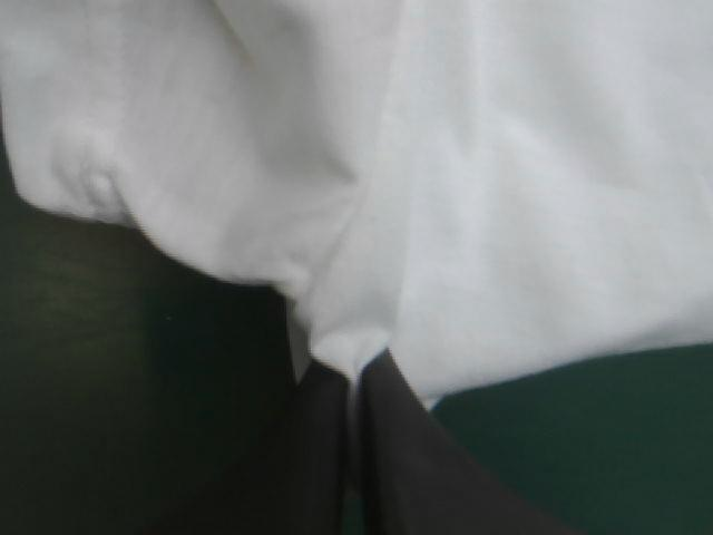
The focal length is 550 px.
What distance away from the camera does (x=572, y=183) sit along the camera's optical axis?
0.440 ft

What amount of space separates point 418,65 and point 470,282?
0.052 meters

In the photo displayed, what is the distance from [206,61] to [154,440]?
9.2 centimetres

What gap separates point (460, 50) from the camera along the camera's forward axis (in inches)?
5.10

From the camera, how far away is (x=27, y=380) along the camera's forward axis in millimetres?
132

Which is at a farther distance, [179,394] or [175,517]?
[179,394]

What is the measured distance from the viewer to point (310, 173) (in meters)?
0.121

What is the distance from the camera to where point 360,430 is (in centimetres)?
10.1

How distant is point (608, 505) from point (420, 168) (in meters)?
0.101

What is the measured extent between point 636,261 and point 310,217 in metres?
0.079

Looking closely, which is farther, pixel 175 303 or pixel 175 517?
pixel 175 303

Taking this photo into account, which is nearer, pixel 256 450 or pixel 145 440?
pixel 256 450

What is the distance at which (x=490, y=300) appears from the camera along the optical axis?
130mm

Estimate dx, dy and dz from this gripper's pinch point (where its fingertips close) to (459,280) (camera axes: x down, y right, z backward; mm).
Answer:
(-22, 24, -10)

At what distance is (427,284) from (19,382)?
0.099 m

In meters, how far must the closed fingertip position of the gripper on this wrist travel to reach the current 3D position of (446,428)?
0.035

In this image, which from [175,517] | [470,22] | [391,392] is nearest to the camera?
[175,517]

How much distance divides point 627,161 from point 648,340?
4.4 centimetres

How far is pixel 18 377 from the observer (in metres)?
0.132

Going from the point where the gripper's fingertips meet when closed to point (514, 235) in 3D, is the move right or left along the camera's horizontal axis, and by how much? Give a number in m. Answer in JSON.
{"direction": "right", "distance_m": 0.037}

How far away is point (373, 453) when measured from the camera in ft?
0.269

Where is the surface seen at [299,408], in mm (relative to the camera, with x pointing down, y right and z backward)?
(27, -9, -89)

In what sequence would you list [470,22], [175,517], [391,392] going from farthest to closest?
[470,22]
[391,392]
[175,517]

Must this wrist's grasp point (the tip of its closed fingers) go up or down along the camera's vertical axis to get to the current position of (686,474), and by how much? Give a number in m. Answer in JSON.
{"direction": "down", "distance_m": 0.030}

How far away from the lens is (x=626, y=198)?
13.5 cm

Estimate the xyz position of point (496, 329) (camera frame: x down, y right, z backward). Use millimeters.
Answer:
(21, 34, -130)

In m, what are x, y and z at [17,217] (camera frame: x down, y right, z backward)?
(-0.005, -0.077, -0.128)
